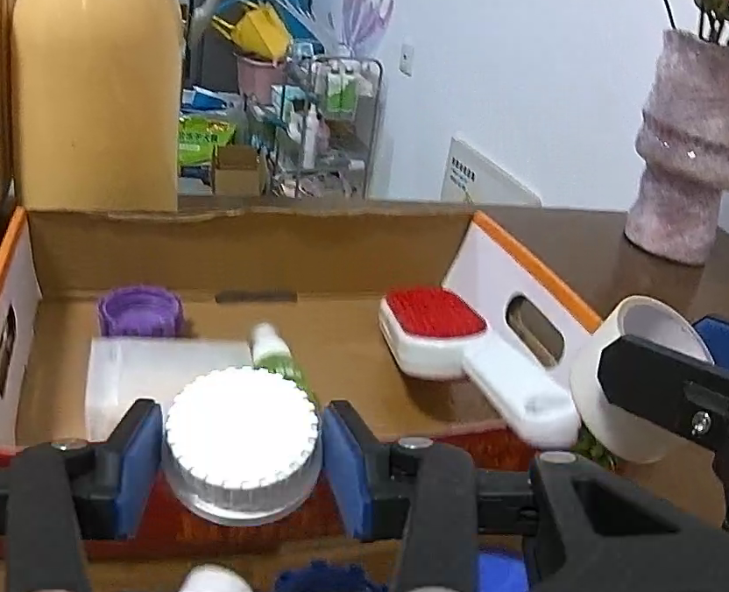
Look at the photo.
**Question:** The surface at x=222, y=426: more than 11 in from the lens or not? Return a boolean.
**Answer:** false

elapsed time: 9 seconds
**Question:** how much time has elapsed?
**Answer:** 9 seconds

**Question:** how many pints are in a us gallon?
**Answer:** there are 8 pints in a us gallon.

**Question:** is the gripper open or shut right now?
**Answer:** partly open, around a white lid

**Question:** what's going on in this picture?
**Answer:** a gripper with blue pads is holding a round white ribbed lid in front of an open cardboard box with a few household items in it, including a brush with red bristles.

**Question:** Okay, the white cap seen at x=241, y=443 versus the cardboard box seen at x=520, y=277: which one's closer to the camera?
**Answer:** white cap

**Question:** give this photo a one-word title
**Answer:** gripping

